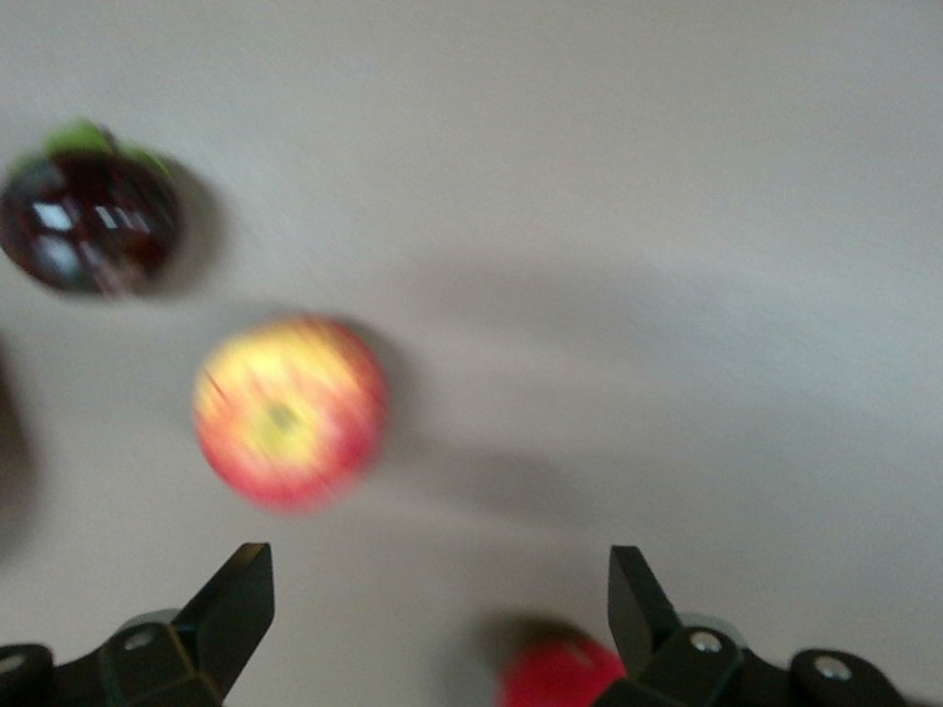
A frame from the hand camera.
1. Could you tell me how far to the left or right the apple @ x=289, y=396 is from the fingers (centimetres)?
Estimate: 5.6 cm left.
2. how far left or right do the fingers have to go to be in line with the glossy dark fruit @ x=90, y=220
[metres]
Roughly 0.125 m left for the glossy dark fruit @ x=90, y=220.
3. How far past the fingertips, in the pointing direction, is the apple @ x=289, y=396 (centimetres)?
Around 4.3 cm forward.
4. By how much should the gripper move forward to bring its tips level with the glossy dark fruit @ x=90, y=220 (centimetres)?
4.3 cm from the fingertips.
